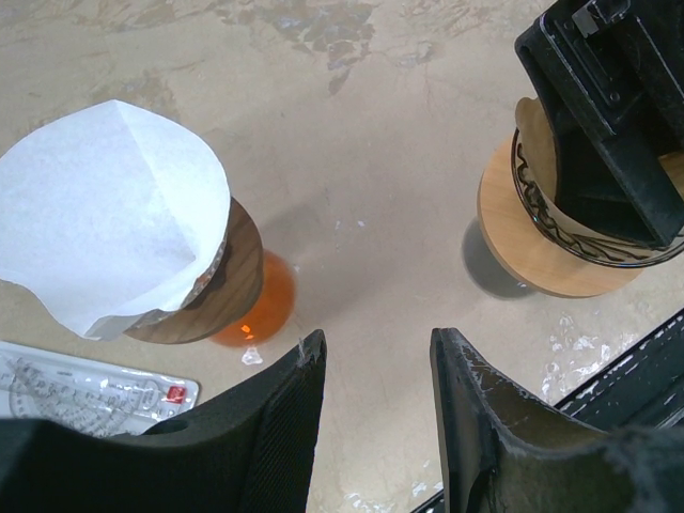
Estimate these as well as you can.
How far away along the pointing direction is the white paper filter at column 97, row 219 from the gripper fingertips in centimeters? Answer in a sentence.
The axial distance from the jaws to the white paper filter at column 97, row 219 is 8.5cm.
State the lateral offset of the white paper filter at column 97, row 219 with respect to the gripper tips. Give it in centimeters. Answer in a sentence.
Centering the tool tip on the white paper filter at column 97, row 219 calls for a sideways translation of 14.7cm to the left.
